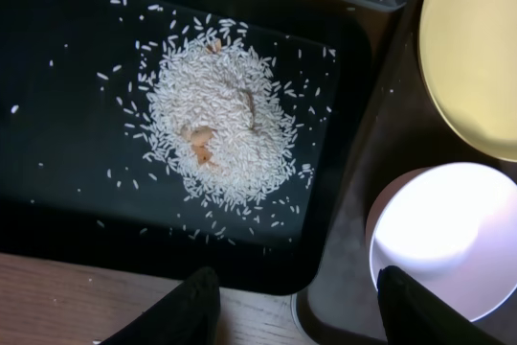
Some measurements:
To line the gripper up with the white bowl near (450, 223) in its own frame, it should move 12.8 centimetres to the right and 7.8 centimetres down.
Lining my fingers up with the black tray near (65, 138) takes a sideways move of 16.1 centimetres to the left.
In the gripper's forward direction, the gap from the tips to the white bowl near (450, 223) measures 14.1 centimetres.
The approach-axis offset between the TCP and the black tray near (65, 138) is 13.3 centimetres.
